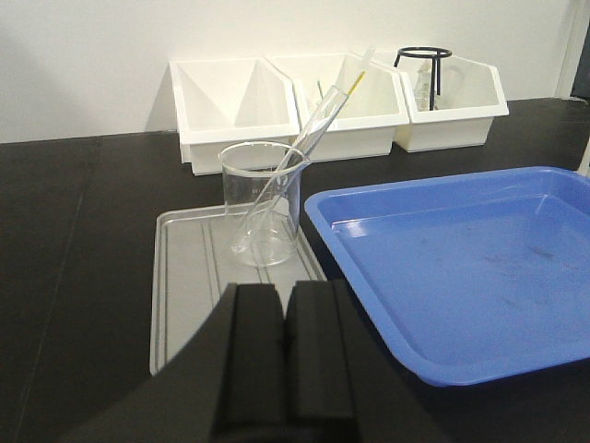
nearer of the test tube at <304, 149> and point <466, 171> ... test tube at <304, 149>
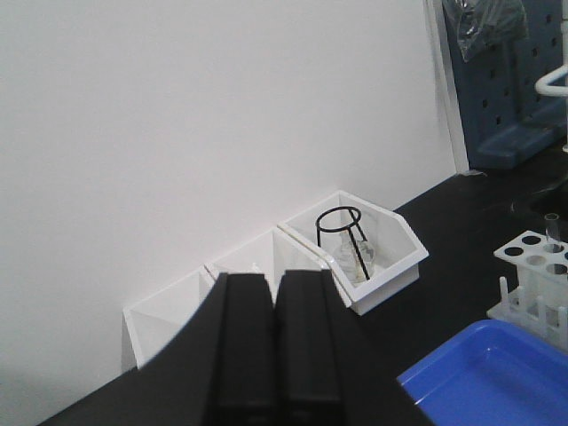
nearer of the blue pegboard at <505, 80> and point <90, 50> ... point <90, 50>
